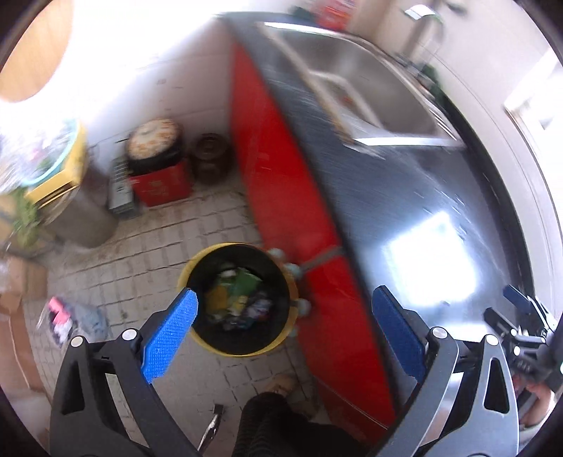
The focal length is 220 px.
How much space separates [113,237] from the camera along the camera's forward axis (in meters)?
0.85

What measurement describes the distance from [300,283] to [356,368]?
25.9 cm

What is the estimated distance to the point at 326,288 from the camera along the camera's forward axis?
0.38 m

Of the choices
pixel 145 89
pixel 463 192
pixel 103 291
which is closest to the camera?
pixel 463 192

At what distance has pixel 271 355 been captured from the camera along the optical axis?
0.83m

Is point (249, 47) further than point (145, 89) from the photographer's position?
No

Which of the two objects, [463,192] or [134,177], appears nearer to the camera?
[463,192]

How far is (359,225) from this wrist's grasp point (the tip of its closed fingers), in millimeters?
135

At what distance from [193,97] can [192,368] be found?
3.889 feet

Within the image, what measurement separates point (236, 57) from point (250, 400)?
4.126 feet

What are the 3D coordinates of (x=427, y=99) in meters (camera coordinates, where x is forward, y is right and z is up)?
(0.404, 0.386, 0.343)

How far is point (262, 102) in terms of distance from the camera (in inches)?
17.52

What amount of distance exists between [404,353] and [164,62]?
0.95 meters

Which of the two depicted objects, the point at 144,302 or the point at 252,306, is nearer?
the point at 252,306

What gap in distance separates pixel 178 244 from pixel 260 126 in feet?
2.26

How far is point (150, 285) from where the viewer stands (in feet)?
2.73

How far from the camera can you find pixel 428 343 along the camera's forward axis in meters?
0.06

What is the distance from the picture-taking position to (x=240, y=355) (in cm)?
37.1

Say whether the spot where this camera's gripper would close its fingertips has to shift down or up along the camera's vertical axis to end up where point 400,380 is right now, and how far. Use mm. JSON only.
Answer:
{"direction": "down", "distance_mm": 140}

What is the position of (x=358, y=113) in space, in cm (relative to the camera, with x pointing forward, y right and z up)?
(58.1, 24.0, 36.2)

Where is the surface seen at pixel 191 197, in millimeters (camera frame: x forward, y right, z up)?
(1019, -459, 156)

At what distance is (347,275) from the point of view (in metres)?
0.29

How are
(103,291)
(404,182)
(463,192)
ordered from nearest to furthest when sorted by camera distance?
(404,182) < (463,192) < (103,291)

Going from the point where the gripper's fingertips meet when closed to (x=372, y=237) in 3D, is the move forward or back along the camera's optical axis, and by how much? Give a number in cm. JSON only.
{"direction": "forward", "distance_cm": 9.6}

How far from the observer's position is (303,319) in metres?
0.59

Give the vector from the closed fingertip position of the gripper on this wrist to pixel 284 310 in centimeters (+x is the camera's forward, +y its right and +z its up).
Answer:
(35.1, 0.5, -15.8)

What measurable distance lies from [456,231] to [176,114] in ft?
3.51
